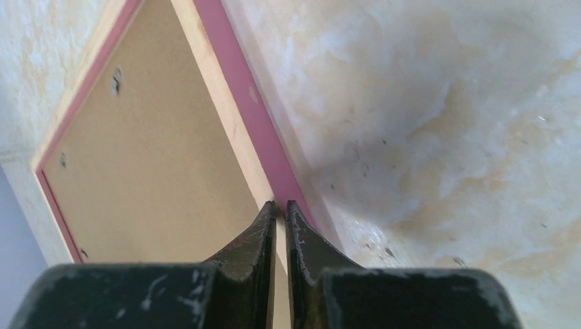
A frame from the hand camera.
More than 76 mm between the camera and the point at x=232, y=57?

Yep

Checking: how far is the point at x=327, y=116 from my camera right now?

14.2 cm

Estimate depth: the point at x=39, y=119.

40.8 cm

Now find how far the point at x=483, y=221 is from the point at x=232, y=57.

14.1 cm

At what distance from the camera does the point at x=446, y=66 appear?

10.8 cm

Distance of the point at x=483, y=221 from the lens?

11.3 cm

